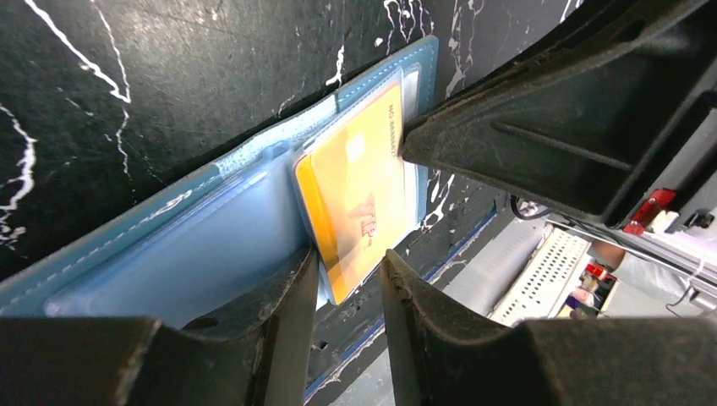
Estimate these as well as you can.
Question: Which side of the frame should the wallet seen at (202, 241) be slid toward to align with the gripper?
a) right b) left
Answer: a) right

Question: is the orange credit card seen at (349, 169) left or right of the wallet seen at (202, 241) in this picture?
a) left b) right
Answer: b) right

Question: Should the wallet seen at (202, 241) go down or up in the frame in order to reach the orange credit card seen at (349, 169)?
a) down b) up
Answer: b) up

Question: Is a 1 inch forward movement of the gripper going to overshoot the orange credit card seen at (349, 169) with the fingertips?
a) Yes b) No
Answer: a) Yes

